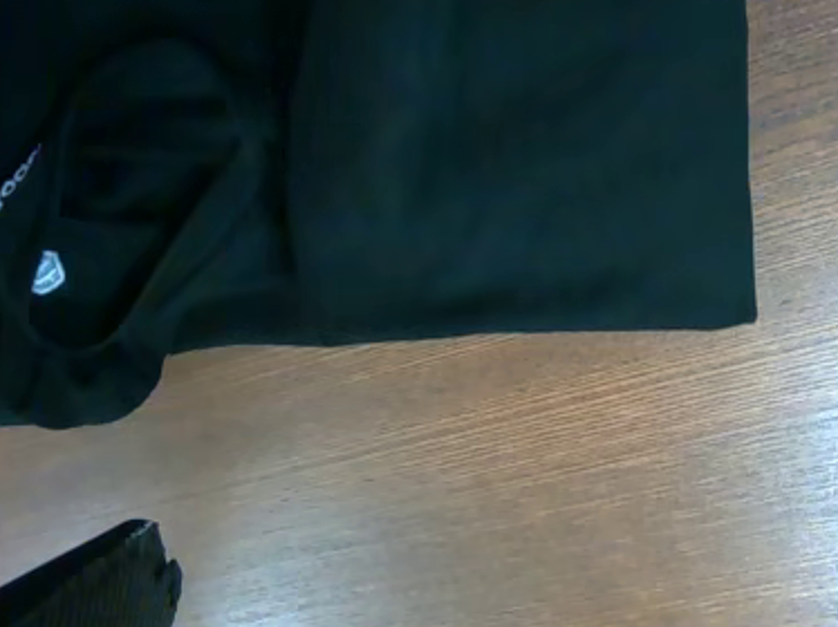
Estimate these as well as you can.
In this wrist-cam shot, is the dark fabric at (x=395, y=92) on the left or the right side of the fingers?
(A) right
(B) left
B
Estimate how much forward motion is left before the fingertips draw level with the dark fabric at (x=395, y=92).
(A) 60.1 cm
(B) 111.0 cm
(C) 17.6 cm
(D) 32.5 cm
C
